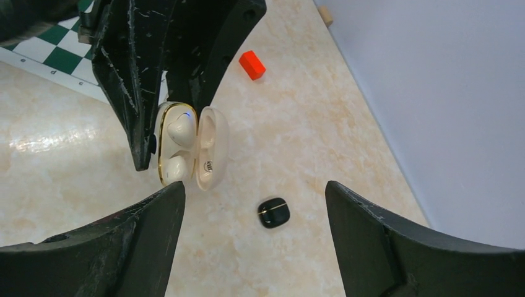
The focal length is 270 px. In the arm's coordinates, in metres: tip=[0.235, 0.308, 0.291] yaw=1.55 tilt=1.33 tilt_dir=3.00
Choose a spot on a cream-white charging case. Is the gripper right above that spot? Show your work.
Cream-white charging case: at (190, 154)
Where the gripper would land: (173, 239)
Error right in the image ≈ -0.034 m (measured in the arm's xy plane; from this camera angle, the point appears right of the landing spot)
Error up in the image ≈ 0.022 m
Image right, in the arm's axes = (cos(yaw), sin(yaw)) = (cos(1.55), sin(1.55)) = (0.021, 1.000)
Image up, in the arm's axes = (-sin(yaw), cos(yaw)) = (-1.000, 0.021)
Move = error right × image right + error up × image up = -0.034 × (0.021, 1.000) + 0.022 × (-1.000, 0.021) = (-0.023, -0.034) m
Target = tip + move = (0.235, 0.308) + (-0.023, -0.034) = (0.212, 0.274) m
Distance to move = √((-0.023)² + (-0.034)²) = 0.041 m
Lined up (within 0.02 m)? 0.041 ≥ 0.02, so no
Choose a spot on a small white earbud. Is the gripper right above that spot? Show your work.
Small white earbud: at (181, 128)
Where the gripper would land: (173, 239)
Error right in the image ≈ -0.044 m (measured in the arm's xy plane; from this camera angle, the point appears right of the landing spot)
Error up in the image ≈ 0.032 m
Image right, in the arm's axes = (cos(yaw), sin(yaw)) = (cos(1.55), sin(1.55)) = (0.021, 1.000)
Image up, in the arm's axes = (-sin(yaw), cos(yaw)) = (-1.000, 0.021)
Move = error right × image right + error up × image up = -0.044 × (0.021, 1.000) + 0.032 × (-1.000, 0.021) = (-0.033, -0.043) m
Target = tip + move = (0.235, 0.308) + (-0.033, -0.043) = (0.202, 0.265) m
Distance to move = √((-0.033)² + (-0.043)²) = 0.054 m
Lined up (within 0.02 m)? 0.054 ≥ 0.02, so no
